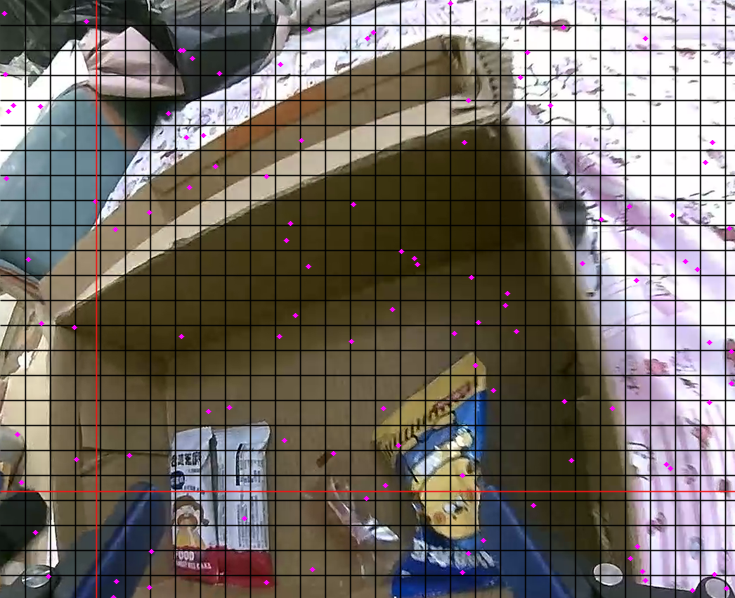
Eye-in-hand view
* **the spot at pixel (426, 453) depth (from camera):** 7.1 inches.
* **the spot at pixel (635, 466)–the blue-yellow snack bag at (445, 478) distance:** 4.1 inches.
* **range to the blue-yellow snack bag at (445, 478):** 6.7 inches.
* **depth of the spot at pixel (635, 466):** 6.9 inches.
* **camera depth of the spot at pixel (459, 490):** 6.4 inches.
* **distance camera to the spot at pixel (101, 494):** 8.4 inches.
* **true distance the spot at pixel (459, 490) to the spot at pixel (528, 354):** 3.3 inches.
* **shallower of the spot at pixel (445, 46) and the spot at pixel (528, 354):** The spot at pixel (528, 354).
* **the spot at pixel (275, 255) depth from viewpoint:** 8.5 inches.
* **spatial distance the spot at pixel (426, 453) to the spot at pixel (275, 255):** 4.7 inches.
